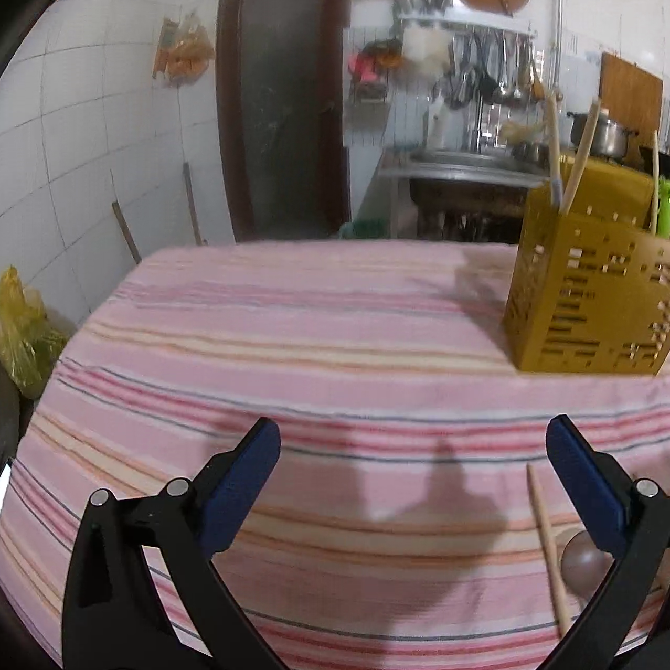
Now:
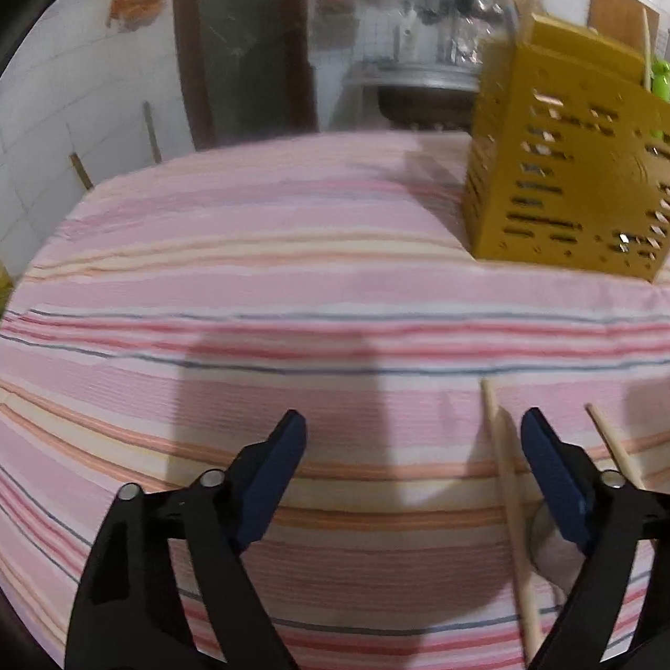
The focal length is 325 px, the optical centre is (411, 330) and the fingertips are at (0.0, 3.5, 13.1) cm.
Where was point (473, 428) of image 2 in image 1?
[519, 497]
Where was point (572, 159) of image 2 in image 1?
[594, 296]
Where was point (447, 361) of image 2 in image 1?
[503, 452]
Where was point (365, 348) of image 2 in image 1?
[443, 444]
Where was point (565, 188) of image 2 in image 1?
[588, 317]
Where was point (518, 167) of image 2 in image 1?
[554, 305]
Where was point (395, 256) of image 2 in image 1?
[460, 371]
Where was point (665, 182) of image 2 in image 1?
[665, 300]
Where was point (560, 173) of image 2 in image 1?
[585, 307]
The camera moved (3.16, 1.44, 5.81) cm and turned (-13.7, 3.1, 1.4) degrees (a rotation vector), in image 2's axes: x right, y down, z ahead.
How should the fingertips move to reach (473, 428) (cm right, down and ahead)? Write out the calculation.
Match in image 1: (519, 497)
Lens distortion: too large to triangulate
Estimated depth ≈ 12.4 cm
Right of the camera ≈ 2.5 cm
Down from the camera ≈ 3.9 cm
From the fingertips = (right, down, depth) - fingertips = (2.5, 3.9, 12.4) - (0.0, 3.5, 13.1) = (2.5, 0.4, -0.7) cm
Between the fingers? maybe
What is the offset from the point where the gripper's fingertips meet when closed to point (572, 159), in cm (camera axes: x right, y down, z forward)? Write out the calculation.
Match in image 1: (594, 296)
Lens distortion: too large to triangulate
Estimated depth ≈ 13.7 cm
Right of the camera ≈ 8.4 cm
Down from the camera ≈ -8.9 cm
From the fingertips = (right, down, depth) - fingertips = (8.4, -8.9, 13.7) - (0.0, 3.5, 13.1) = (8.4, -12.4, 0.6) cm
Between the fingers? no
